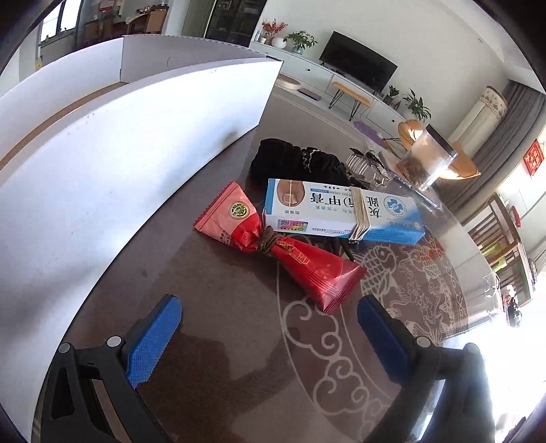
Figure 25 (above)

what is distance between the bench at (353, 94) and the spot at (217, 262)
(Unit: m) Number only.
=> 2.527
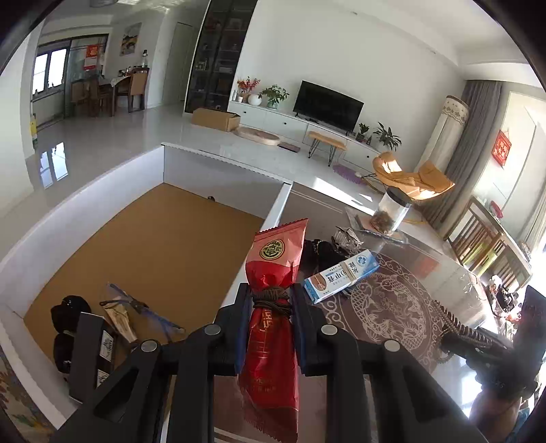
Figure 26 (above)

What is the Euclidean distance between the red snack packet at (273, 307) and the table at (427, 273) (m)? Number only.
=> 0.599
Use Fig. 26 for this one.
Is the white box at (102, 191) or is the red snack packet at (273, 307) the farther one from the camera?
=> white box
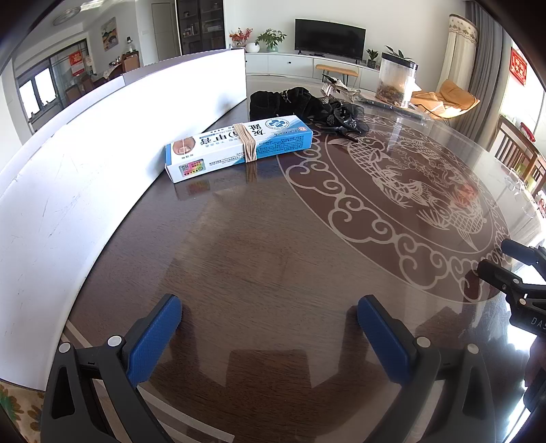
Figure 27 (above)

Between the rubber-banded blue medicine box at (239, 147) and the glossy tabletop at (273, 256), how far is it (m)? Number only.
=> 0.106
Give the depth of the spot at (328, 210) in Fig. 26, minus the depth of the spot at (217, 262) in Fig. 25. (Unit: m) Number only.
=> 0.427
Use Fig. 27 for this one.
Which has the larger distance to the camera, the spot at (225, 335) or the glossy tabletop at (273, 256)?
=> glossy tabletop at (273, 256)
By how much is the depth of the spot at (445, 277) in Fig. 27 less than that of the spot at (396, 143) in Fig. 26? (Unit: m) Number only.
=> 2.142
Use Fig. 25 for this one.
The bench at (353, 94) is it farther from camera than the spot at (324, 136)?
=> yes
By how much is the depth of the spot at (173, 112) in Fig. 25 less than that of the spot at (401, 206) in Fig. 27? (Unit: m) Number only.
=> 0.066
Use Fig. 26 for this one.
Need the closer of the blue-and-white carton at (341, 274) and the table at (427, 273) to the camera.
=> blue-and-white carton
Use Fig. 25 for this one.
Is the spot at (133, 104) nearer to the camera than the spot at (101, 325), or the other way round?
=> spot at (133, 104)
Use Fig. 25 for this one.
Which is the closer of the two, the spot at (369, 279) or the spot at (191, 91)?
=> spot at (191, 91)
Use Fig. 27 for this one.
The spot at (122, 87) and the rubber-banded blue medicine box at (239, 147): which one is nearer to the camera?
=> spot at (122, 87)
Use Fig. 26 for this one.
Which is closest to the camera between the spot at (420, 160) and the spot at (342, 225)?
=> spot at (342, 225)
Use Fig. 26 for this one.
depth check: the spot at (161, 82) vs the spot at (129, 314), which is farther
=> spot at (161, 82)
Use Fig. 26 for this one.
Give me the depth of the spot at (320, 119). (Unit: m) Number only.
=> 2.495
